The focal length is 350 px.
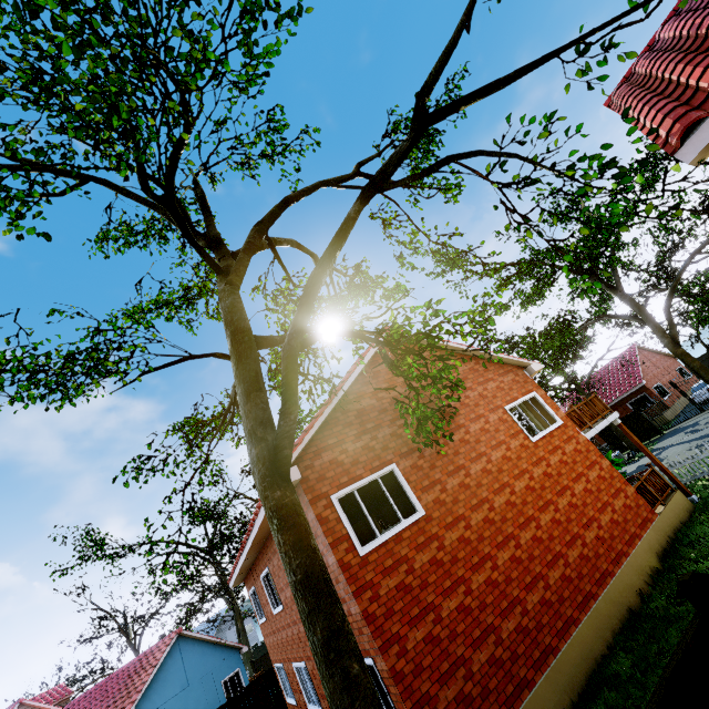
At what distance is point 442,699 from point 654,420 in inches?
1229

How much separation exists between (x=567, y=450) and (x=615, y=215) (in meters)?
8.35

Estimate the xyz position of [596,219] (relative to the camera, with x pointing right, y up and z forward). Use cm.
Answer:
(406, 226, 595)

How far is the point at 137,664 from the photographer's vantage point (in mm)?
23312

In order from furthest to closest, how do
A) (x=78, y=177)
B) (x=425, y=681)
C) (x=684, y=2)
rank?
(x=78, y=177), (x=425, y=681), (x=684, y=2)

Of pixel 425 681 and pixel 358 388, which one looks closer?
pixel 425 681

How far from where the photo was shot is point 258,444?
564 centimetres

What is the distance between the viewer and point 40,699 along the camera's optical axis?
30375 mm

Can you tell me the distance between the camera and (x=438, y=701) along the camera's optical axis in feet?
21.2

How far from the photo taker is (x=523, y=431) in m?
11.7

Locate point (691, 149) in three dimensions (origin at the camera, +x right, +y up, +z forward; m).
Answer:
(4.09, 2.49, 4.30)

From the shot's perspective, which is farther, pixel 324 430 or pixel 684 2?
pixel 324 430

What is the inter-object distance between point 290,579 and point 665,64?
9.87 m

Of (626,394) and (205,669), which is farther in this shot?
(626,394)

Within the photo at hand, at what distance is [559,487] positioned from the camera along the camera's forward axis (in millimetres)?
10633

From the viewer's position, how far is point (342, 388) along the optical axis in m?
9.98

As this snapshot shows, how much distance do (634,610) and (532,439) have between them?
15.3 feet

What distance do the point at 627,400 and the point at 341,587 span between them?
37.9 metres

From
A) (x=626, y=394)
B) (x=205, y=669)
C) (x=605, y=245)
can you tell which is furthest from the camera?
(x=626, y=394)

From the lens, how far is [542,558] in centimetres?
896

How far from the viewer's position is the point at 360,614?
700cm

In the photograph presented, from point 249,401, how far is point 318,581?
284 centimetres

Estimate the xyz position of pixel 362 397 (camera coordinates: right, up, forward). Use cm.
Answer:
(24, -125, 1039)
